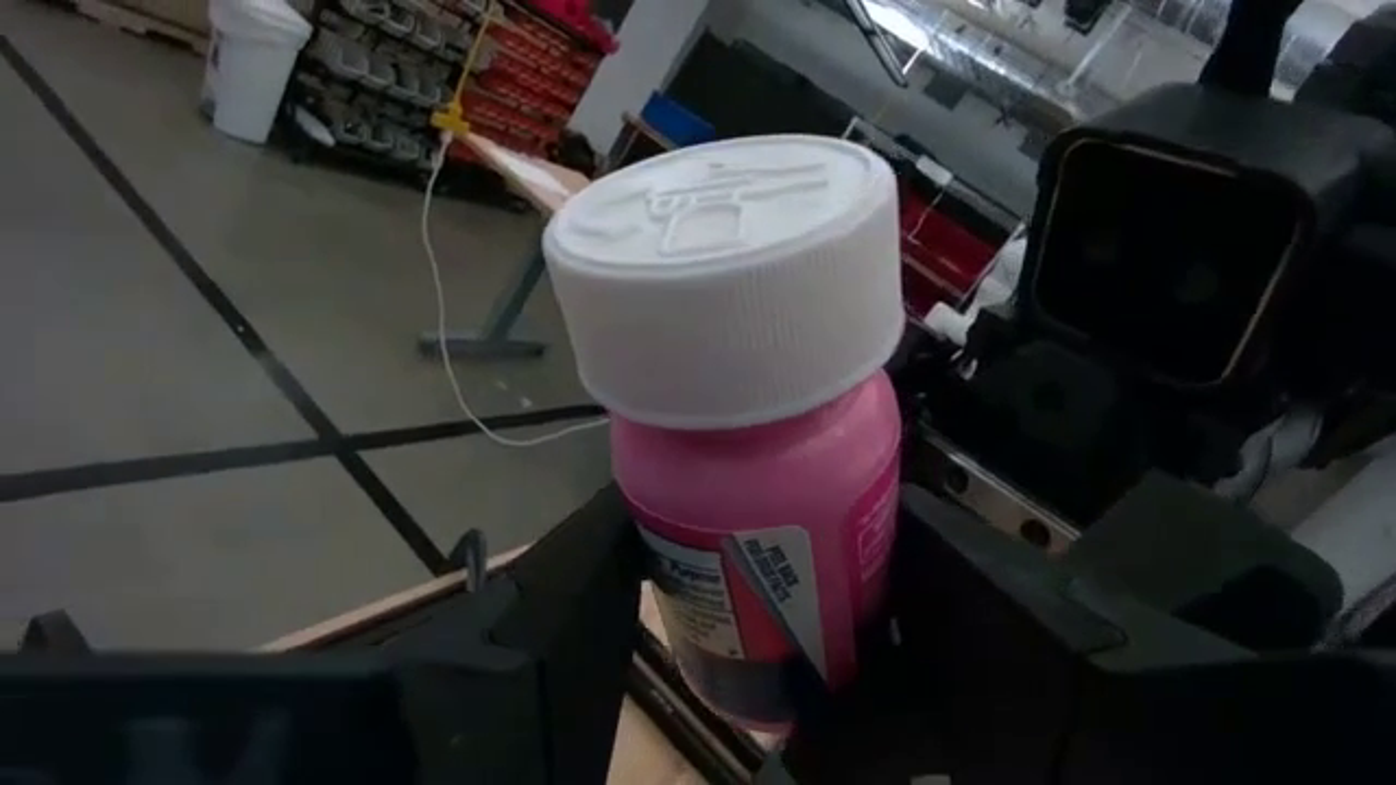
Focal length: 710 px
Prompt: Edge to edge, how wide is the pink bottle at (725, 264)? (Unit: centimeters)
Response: 3.5 cm

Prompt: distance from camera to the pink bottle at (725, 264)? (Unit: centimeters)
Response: 6.5 cm

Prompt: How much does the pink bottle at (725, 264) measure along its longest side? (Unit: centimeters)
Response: 7.3 cm

